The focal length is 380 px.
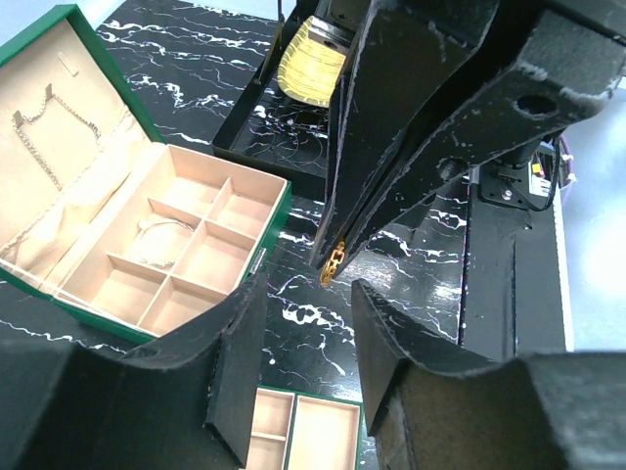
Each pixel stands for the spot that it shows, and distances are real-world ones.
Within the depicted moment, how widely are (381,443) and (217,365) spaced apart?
4.4 centimetres

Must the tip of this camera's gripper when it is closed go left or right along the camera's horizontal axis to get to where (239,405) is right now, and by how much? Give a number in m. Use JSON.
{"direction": "left", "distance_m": 0.018}

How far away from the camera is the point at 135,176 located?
1.502ft

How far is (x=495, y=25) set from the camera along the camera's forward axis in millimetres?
78

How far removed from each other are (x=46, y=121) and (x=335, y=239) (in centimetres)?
36.0

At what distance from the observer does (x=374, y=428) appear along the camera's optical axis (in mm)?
99

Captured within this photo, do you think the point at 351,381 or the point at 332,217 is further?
the point at 351,381

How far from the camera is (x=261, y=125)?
1.951 ft

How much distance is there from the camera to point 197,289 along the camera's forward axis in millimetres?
425

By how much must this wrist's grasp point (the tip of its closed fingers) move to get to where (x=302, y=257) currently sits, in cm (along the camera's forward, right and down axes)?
(33.2, -1.3, 0.4)

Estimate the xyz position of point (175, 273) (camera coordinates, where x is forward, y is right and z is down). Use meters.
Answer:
(0.430, -0.157, 0.040)

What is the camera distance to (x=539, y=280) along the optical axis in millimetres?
480

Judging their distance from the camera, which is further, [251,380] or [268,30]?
[268,30]

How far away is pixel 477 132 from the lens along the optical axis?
9.4cm

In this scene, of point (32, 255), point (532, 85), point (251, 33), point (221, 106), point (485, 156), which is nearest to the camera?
point (532, 85)

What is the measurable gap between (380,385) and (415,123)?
7.0cm

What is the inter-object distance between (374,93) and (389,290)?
0.39m

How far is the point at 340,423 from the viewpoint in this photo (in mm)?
381

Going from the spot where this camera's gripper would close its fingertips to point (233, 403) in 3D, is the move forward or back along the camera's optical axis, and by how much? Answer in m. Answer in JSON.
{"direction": "back", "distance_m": 0.058}

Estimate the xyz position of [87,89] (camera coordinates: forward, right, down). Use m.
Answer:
(0.396, -0.238, -0.156)

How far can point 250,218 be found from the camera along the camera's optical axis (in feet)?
1.64

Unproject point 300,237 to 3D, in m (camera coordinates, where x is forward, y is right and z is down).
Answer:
(0.496, -0.018, -0.001)

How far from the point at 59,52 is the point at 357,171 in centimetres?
38.7

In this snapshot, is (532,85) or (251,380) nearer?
(532,85)

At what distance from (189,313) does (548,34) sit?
423mm

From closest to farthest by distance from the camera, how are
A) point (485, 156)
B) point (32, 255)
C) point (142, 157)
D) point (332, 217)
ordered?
1. point (485, 156)
2. point (332, 217)
3. point (32, 255)
4. point (142, 157)

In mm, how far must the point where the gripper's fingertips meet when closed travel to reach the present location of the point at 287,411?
281
